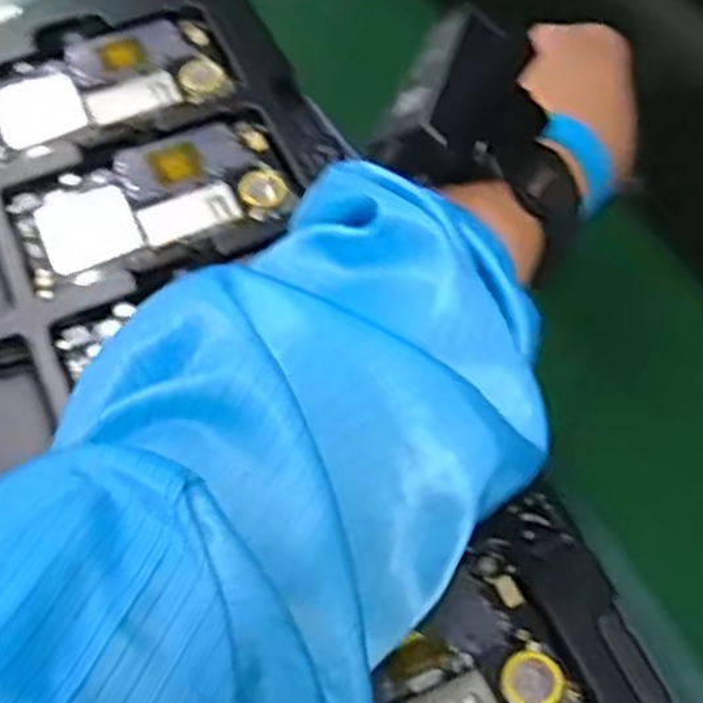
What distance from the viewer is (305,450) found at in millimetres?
235

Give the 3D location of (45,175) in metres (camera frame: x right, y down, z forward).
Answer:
(-0.148, -0.085, 0.461)

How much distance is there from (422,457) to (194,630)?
7.9 centimetres

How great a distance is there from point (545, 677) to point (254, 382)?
0.582 feet

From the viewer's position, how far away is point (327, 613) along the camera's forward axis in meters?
0.235

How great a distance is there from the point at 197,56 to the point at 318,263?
268mm

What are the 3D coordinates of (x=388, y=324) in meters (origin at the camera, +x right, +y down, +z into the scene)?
(0.011, -0.008, 0.274)

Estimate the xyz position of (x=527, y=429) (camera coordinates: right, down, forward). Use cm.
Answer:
(5.2, 2.3, 28.3)

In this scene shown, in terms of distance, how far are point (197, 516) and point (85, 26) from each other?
14.84 inches

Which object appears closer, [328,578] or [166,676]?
[166,676]

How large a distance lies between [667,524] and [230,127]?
395 mm

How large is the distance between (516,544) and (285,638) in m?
0.167

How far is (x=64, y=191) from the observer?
0.459 metres

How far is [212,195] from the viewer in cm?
45.8

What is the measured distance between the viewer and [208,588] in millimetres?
209

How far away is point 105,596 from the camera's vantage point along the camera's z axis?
0.201 metres

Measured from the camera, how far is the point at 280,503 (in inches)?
9.03

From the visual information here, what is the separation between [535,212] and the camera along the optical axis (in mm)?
341

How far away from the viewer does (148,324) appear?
0.273m
